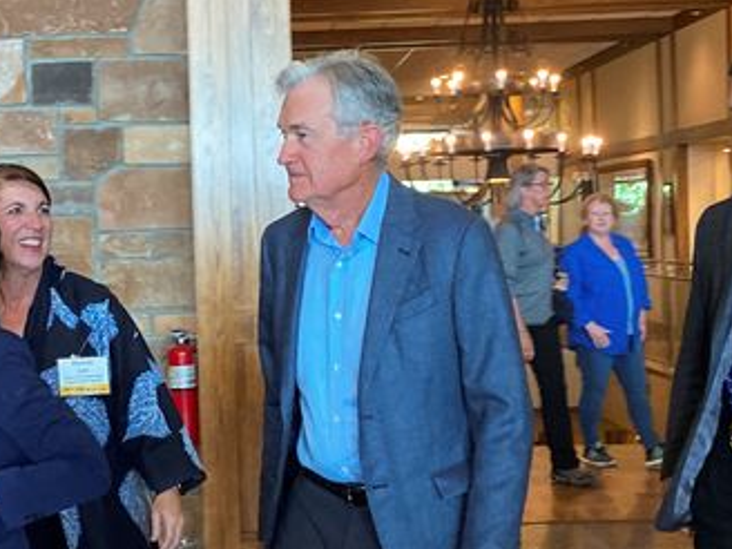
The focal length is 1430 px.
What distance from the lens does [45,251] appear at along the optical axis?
2937 millimetres

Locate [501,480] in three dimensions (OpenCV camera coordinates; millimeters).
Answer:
(214, 329, 2301)

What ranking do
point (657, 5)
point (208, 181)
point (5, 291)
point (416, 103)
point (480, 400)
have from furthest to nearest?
point (416, 103) → point (657, 5) → point (208, 181) → point (5, 291) → point (480, 400)

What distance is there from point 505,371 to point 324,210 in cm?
41

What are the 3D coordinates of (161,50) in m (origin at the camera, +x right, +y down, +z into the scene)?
(-0.78, -0.86, 5.44)

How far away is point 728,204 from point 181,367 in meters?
2.60

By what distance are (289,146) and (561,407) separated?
16.9 ft

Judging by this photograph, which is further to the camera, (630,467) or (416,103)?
(416,103)

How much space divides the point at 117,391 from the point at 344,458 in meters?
0.74

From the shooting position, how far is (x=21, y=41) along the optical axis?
5380mm

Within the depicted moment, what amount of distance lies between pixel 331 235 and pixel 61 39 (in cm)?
324

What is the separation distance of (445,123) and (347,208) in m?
18.2

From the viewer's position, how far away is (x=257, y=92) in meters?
5.27

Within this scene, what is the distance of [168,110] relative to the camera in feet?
17.9

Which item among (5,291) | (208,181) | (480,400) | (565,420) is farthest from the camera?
(565,420)

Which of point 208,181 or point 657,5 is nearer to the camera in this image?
point 208,181

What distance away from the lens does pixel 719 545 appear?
2.79 metres

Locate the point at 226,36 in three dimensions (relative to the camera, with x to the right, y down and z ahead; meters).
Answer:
(-0.52, -0.88, 5.26)

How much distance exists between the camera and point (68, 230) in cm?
544

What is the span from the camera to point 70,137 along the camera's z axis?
5423 mm

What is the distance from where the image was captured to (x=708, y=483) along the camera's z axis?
2.81 meters

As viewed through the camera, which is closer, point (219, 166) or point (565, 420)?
point (219, 166)

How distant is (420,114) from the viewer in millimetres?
21840
